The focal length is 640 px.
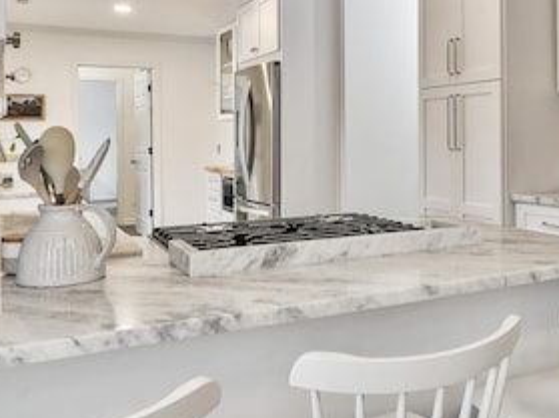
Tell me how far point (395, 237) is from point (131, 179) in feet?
25.1

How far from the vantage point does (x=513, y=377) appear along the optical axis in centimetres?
160

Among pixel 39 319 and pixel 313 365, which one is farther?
pixel 39 319

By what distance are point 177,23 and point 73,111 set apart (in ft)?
4.84

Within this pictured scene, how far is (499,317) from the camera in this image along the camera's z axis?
1574 millimetres

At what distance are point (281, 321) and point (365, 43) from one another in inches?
136

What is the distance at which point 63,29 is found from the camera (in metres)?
6.62

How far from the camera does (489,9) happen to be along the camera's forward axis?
299cm

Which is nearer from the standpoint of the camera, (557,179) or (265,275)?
(265,275)

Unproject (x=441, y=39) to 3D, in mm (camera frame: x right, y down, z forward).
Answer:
(892, -934, 3383)

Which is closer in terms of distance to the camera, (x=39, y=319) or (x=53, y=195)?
(x=39, y=319)

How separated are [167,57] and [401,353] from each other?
6.10 metres

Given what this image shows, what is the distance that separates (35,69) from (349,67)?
3.76 m

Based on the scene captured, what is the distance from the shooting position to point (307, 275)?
1.36 m

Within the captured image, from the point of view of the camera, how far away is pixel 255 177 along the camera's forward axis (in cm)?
467

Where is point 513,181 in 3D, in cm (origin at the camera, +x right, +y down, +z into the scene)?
(114, -14, 304)

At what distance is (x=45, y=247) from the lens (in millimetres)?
1315

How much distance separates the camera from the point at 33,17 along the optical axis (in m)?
6.02

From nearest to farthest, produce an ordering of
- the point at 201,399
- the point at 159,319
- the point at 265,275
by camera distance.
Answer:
1. the point at 201,399
2. the point at 159,319
3. the point at 265,275

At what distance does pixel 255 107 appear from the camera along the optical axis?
4617mm

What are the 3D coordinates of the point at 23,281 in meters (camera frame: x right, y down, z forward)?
(-0.48, 0.13, 1.32)

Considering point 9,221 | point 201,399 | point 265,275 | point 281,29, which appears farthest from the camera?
point 281,29

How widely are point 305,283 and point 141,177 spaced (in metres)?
6.74
